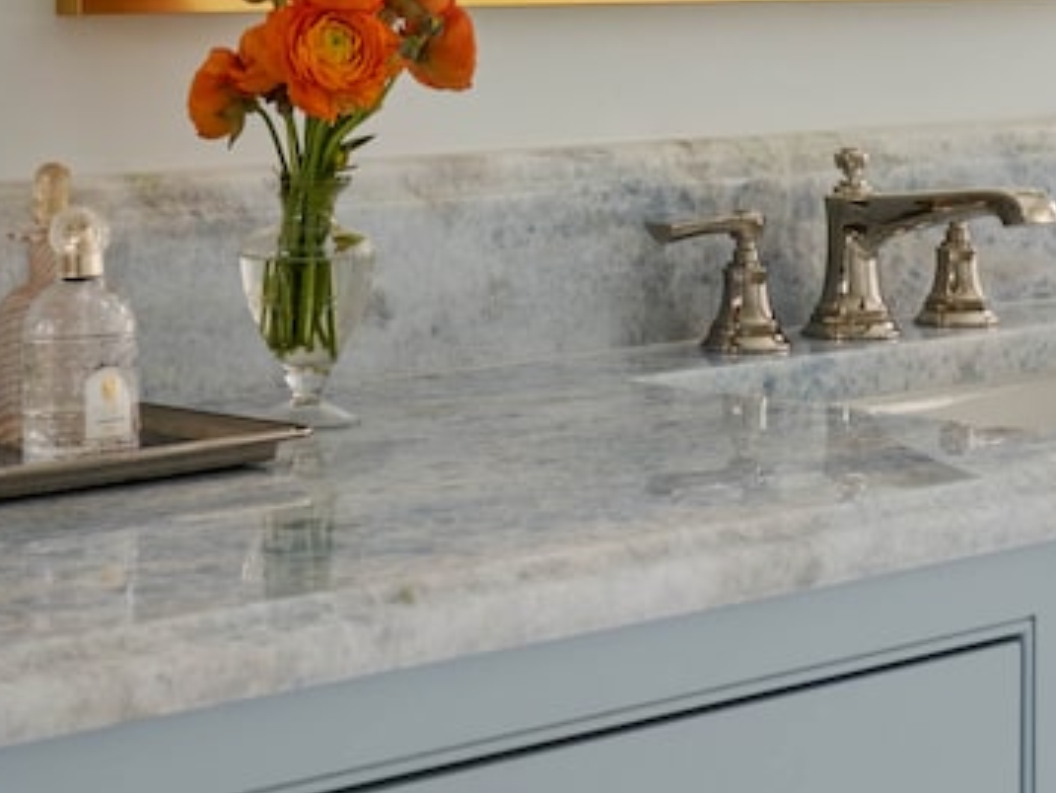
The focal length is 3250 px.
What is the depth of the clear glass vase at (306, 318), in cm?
178.9
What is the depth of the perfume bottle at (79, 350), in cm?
162.7
